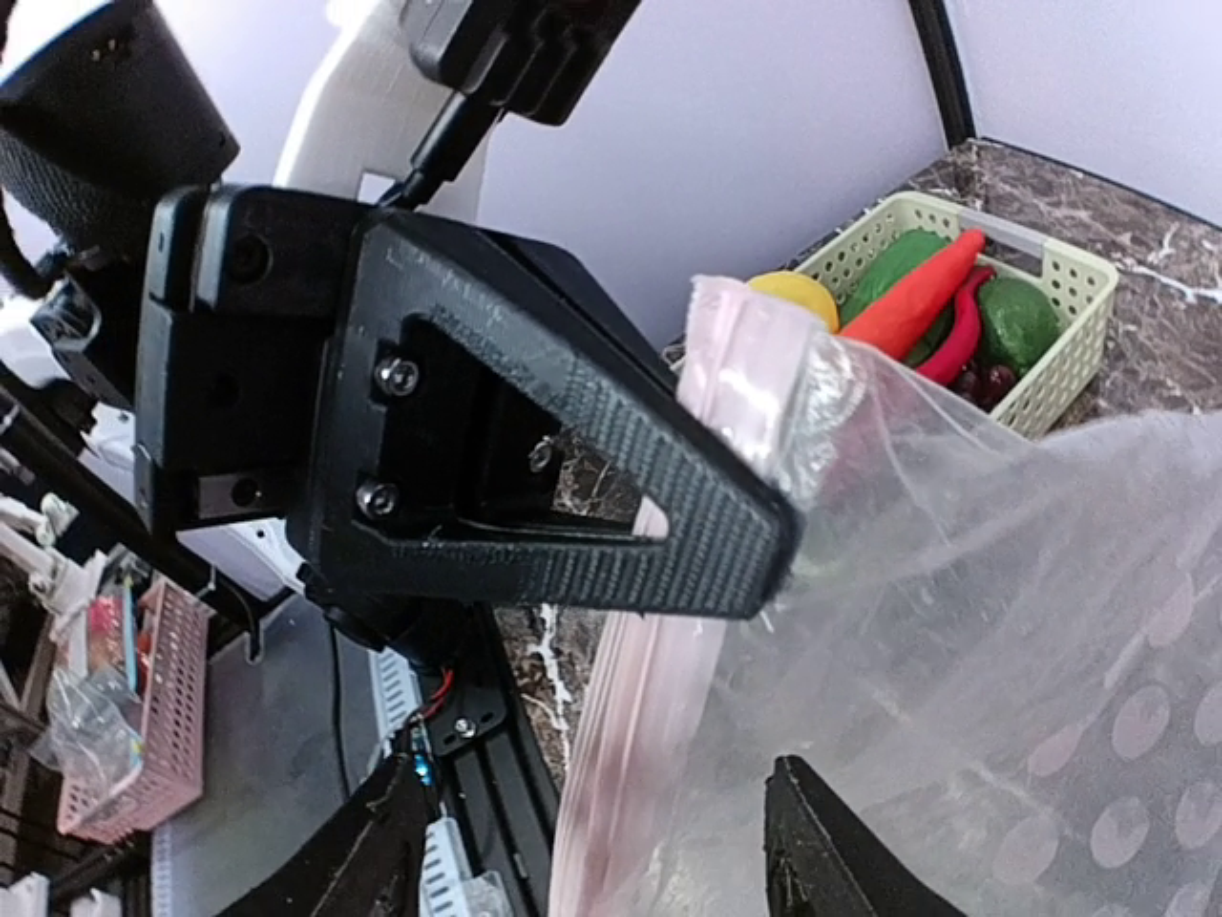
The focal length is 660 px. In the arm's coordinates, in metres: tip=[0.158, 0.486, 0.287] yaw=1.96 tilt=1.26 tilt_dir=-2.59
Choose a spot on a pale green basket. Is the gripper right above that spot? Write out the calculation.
Pale green basket: at (1041, 392)
Where the gripper would land: (616, 802)
Gap right in the picture ≈ 0.193 m
Gap up in the picture ≈ 0.232 m
Picture right, in the arm's axes = (cos(yaw), sin(yaw)) = (cos(1.96), sin(1.96)) = (-0.379, 0.925)
Picture up, in the arm's axes = (-sin(yaw), cos(yaw)) = (-0.925, -0.379)
Move = gap right · picture right + gap up · picture up = 0.193 · (-0.379, 0.925) + 0.232 · (-0.925, -0.379) = (-0.288, 0.091) m
Goal = tip + move = (0.158, 0.486) + (-0.288, 0.091) = (-0.130, 0.577) m
Distance to move = √((-0.288)² + 0.091²) = 0.302 m
Lined up (within 0.02 m)? 0.302 ≥ 0.02, so no
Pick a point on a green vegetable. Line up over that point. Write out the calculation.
Green vegetable: at (1022, 316)
Where the gripper would land: (616, 802)
Gap right in the picture ≈ 0.210 m
Gap up in the picture ≈ 0.290 m
Picture right, in the arm's axes = (cos(yaw), sin(yaw)) = (cos(1.96), sin(1.96)) = (-0.379, 0.925)
Picture up, in the arm's axes = (-sin(yaw), cos(yaw)) = (-0.925, -0.379)
Move = gap right · picture right + gap up · picture up = 0.210 · (-0.379, 0.925) + 0.290 · (-0.925, -0.379) = (-0.348, 0.084) m
Goal = tip + move = (0.158, 0.486) + (-0.348, 0.084) = (-0.190, 0.570) m
Distance to move = √((-0.348)² + 0.084²) = 0.358 m
Lined up before the move (within 0.02 m)? 0.358 ≥ 0.02, so no
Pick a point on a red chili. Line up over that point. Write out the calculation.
Red chili: at (961, 333)
Where the gripper would land: (616, 802)
Gap right in the picture ≈ 0.158 m
Gap up in the picture ≈ 0.278 m
Picture right, in the arm's axes = (cos(yaw), sin(yaw)) = (cos(1.96), sin(1.96)) = (-0.379, 0.925)
Picture up, in the arm's axes = (-sin(yaw), cos(yaw)) = (-0.925, -0.379)
Move = gap right · picture right + gap up · picture up = 0.158 · (-0.379, 0.925) + 0.278 · (-0.925, -0.379) = (-0.317, 0.041) m
Goal = tip + move = (0.158, 0.486) + (-0.317, 0.041) = (-0.159, 0.527) m
Distance to move = √((-0.317)² + 0.041²) = 0.320 m
Lined up before the move (within 0.02 m)? 0.320 ≥ 0.02, so no
